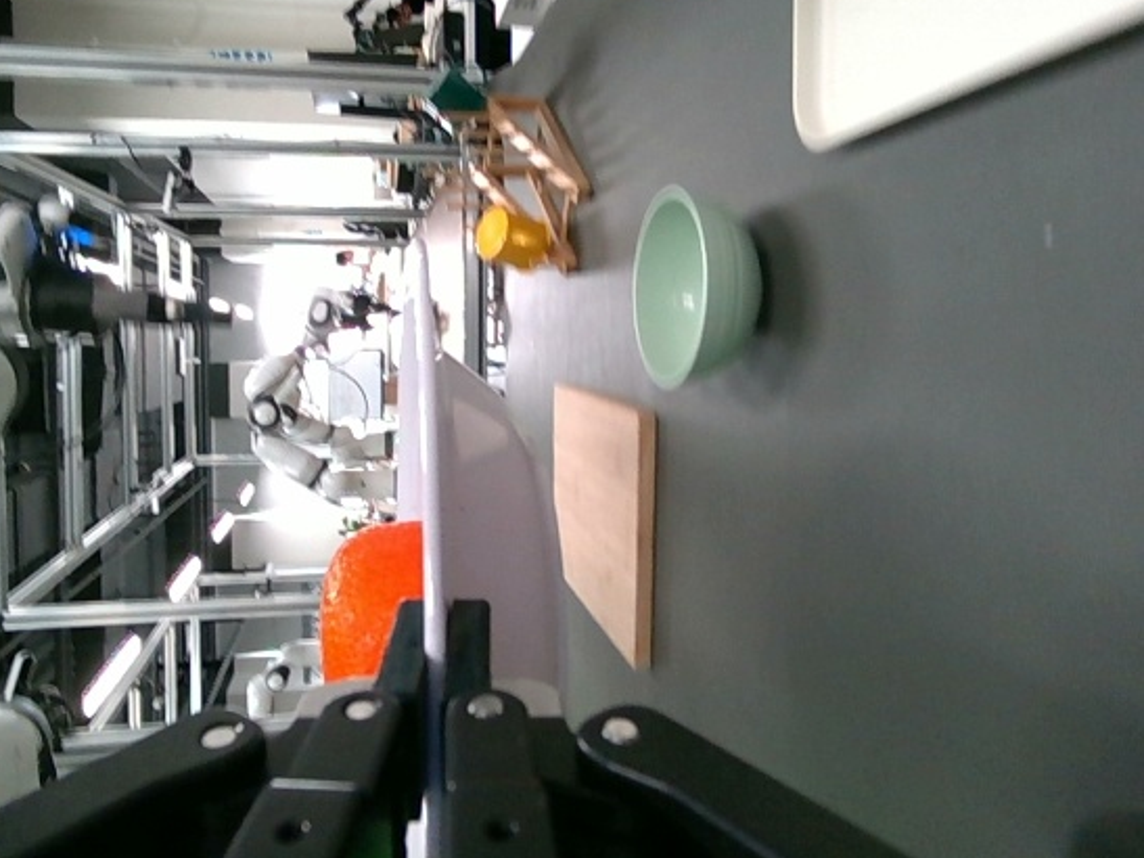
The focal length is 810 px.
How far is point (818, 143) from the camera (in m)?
0.456
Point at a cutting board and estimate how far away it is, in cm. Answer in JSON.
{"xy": [603, 434], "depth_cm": 83.5}
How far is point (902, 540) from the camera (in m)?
0.398
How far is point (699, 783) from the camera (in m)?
0.100
